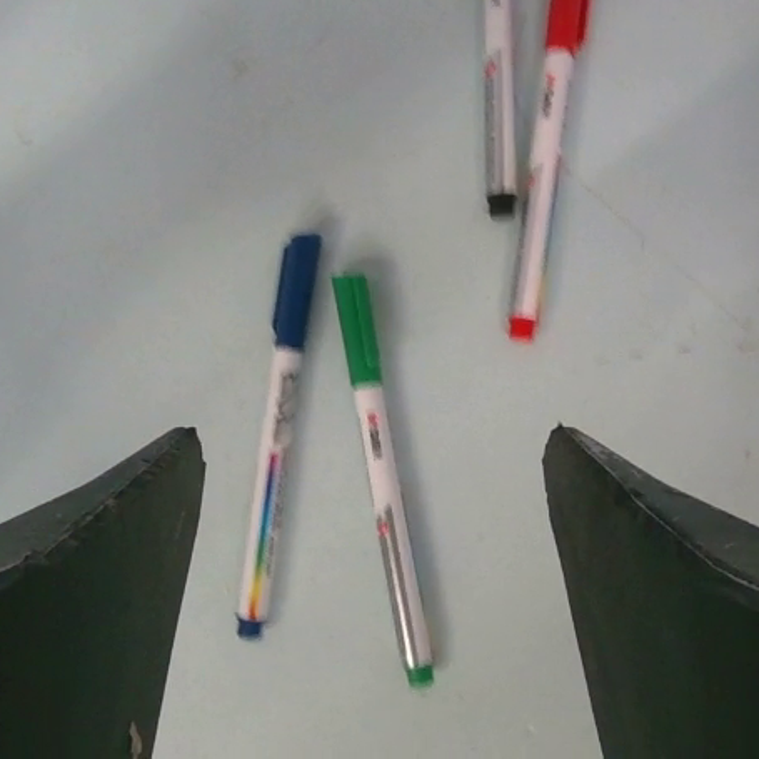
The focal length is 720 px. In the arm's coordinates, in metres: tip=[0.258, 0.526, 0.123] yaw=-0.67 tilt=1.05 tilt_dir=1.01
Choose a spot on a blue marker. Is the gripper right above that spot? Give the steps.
Blue marker: pixel (276, 411)
Spot straight below the gripper: (427, 457)
Error right in the image: about -0.051 m
Error up in the image: about 0.016 m
Image right, in the arm's axes = (cos(yaw), sin(yaw)) = (cos(-0.67), sin(-0.67)) = (0.784, -0.621)
Image up, in the arm's axes = (-sin(yaw), cos(yaw)) = (0.621, 0.784)
Move = error right * image right + error up * image up = -0.051 * (0.784, -0.621) + 0.016 * (0.621, 0.784) = (-0.030, 0.044) m
Goal = tip + move = (0.258, 0.526) + (-0.030, 0.044) = (0.228, 0.570) m
Length of the move = sqrt((-0.030)^2 + 0.044^2) = 0.053 m
Lined up (within 0.02 m)? 0.053 >= 0.02, so no
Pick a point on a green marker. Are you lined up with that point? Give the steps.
Green marker: pixel (377, 459)
Spot straight below the gripper: (427, 457)
Error right in the image: about -0.016 m
Error up in the image: about 0.000 m
Image right, in the arm's axes = (cos(yaw), sin(yaw)) = (cos(-0.67), sin(-0.67)) = (0.784, -0.621)
Image up, in the arm's axes = (-sin(yaw), cos(yaw)) = (0.621, 0.784)
Move = error right * image right + error up * image up = -0.016 * (0.784, -0.621) + 0.000 * (0.621, 0.784) = (-0.013, 0.010) m
Goal = tip + move = (0.258, 0.526) + (-0.013, 0.010) = (0.245, 0.536) m
Length of the move = sqrt((-0.013)^2 + 0.010^2) = 0.016 m
Lined up (within 0.02 m)? 0.016 < 0.02, so yes
